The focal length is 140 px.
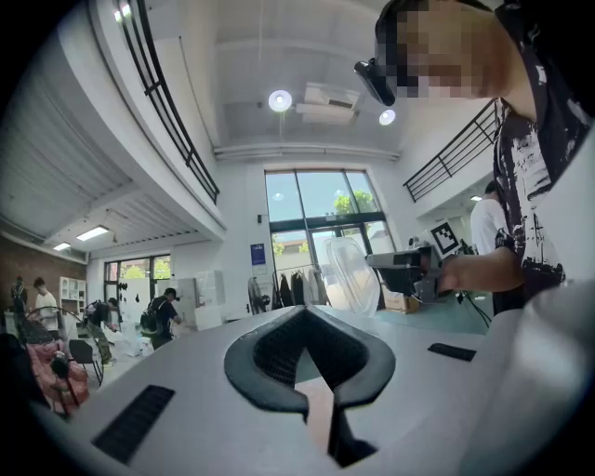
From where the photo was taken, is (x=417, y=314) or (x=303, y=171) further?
(x=303, y=171)

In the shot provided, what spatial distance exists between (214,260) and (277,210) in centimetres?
210.4

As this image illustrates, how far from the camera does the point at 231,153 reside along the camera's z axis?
3575mm

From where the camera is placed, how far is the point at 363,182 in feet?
15.800

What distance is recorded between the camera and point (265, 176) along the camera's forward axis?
4160 mm

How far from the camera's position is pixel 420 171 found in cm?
376.9

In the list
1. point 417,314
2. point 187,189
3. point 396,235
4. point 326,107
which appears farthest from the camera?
point 396,235

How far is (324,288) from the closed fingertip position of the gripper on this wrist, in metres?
3.123

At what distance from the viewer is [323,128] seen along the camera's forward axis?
425.5cm

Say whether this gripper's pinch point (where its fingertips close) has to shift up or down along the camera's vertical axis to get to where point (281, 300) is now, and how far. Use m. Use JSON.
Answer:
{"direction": "down", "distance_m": 1.270}

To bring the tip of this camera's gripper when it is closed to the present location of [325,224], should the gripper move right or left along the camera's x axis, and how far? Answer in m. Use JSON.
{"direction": "right", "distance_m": 0.707}

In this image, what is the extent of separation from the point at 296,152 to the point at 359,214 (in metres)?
2.801

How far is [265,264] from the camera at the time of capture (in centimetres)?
315.7

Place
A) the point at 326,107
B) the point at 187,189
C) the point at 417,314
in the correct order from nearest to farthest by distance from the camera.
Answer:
the point at 187,189
the point at 417,314
the point at 326,107

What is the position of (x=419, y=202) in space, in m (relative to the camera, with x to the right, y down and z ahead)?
(4.297, -1.248, 4.141)

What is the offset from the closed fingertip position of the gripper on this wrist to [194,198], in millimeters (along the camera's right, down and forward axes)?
(-1764, -685, 1859)

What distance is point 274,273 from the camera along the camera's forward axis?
10.202ft

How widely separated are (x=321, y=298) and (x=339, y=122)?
193.90 inches

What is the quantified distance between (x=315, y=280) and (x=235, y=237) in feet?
7.003

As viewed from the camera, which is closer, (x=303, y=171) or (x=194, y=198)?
(x=194, y=198)

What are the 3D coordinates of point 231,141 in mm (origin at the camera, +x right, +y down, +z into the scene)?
(-2379, -3235, 3978)

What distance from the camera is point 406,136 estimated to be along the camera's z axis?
154.84 inches

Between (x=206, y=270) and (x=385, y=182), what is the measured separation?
6.239 m

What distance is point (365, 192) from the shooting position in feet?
15.313

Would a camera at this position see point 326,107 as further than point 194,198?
Yes

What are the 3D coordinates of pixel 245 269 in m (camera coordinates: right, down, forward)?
(-1.255, 0.745, 3.049)

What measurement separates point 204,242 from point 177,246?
82.0 cm
